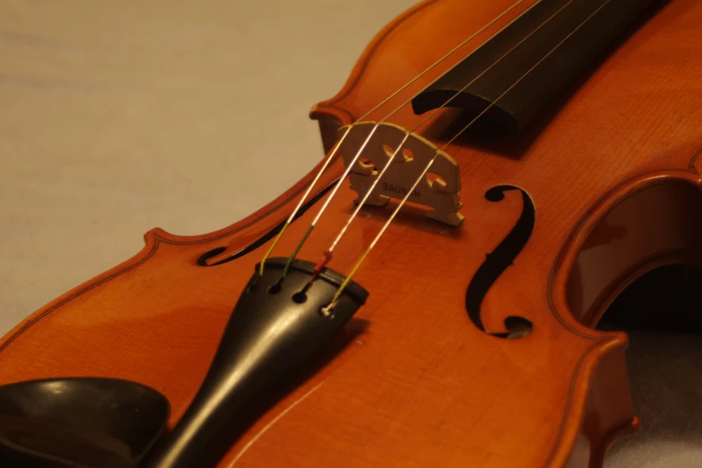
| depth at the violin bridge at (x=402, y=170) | 0.345 meters. |
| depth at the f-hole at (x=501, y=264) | 0.331 meters. |
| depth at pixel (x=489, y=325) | 0.312 meters. |
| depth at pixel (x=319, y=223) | 0.352 meters. |
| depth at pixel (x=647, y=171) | 0.361 meters. |
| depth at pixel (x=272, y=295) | 0.306 meters. |
